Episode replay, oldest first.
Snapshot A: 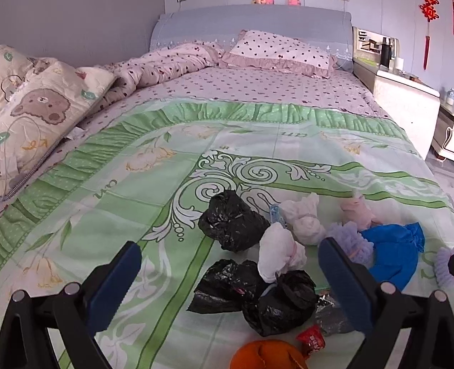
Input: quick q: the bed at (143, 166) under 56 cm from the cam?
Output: Yes.
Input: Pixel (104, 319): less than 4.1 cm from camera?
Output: No.
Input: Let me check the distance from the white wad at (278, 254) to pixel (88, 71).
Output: 114.1 cm.
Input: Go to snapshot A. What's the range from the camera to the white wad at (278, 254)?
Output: 18.4 cm.
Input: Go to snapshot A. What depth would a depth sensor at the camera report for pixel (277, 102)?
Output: 75.4 cm.
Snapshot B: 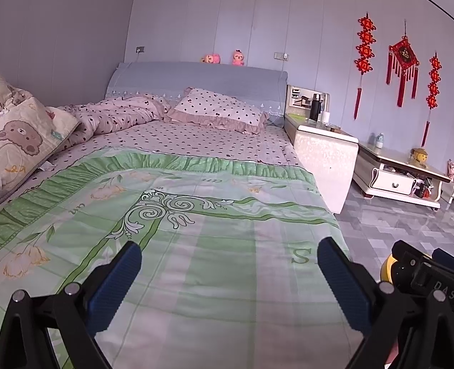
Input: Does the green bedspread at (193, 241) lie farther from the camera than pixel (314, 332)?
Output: Yes.
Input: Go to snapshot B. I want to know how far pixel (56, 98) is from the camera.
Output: 144.7 cm.
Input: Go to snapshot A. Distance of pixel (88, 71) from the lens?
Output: 81.3 cm.
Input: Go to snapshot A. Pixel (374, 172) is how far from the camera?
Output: 36.8 cm.
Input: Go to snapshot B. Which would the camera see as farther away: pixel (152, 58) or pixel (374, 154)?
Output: Pixel (152, 58).
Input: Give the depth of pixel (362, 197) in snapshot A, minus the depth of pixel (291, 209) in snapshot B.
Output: -29.0 cm.
